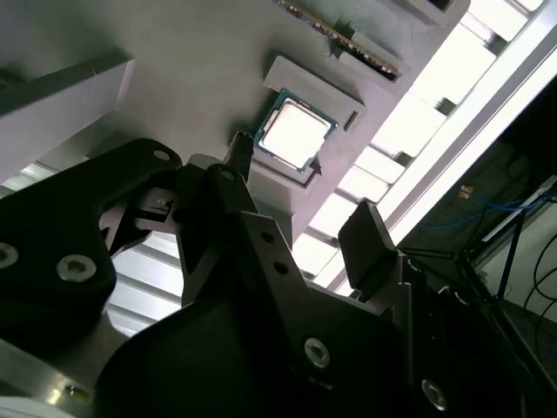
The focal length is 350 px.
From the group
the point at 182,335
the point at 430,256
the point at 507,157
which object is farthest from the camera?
the point at 430,256

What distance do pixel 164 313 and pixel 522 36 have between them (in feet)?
1.073

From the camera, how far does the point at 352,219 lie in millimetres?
157

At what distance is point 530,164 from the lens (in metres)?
1.144

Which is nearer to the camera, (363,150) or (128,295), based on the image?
(363,150)

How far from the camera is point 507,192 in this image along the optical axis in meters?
1.205

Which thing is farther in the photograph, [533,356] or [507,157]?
[507,157]

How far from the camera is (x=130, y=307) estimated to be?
0.308 m

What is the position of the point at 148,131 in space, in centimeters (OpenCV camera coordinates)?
(-8.0, -4.6, 21.2)

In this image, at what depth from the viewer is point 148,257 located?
275 mm

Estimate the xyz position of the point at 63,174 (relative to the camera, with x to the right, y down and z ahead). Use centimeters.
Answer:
(-5.3, -0.8, 8.4)

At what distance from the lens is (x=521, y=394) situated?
83 millimetres

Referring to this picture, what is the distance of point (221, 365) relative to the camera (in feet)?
0.207

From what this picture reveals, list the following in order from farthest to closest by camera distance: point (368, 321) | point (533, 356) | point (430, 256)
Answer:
point (430, 256), point (533, 356), point (368, 321)

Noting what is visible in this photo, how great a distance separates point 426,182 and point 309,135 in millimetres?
96

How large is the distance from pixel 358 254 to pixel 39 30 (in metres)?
0.202

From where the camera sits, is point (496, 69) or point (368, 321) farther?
point (496, 69)

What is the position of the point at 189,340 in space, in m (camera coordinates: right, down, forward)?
(-0.017, 0.025, 0.064)

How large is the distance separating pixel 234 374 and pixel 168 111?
17.7 cm

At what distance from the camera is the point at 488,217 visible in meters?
1.244

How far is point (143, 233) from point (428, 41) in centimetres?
17.5

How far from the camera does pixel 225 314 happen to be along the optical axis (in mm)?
74

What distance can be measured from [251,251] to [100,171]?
0.046 metres
